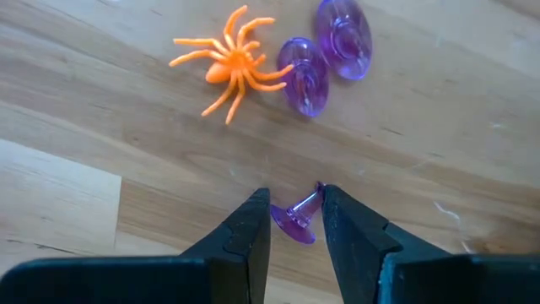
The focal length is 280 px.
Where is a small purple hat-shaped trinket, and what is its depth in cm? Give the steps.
Pixel: (343, 33)
Edges: (318, 43), (370, 35)
Apparent size = √((370 − 318)² + (43 − 35)²) = 53 px
Real size ≈ 1.5 cm
Distance = focal length × real size ÷ apparent size = 280 × 1.5 ÷ 53 = 7.9 cm
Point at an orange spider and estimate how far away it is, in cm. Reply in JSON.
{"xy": [234, 64], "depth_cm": 8.0}
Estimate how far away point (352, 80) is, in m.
0.09
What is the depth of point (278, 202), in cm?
11.1
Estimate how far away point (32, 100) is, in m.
0.09
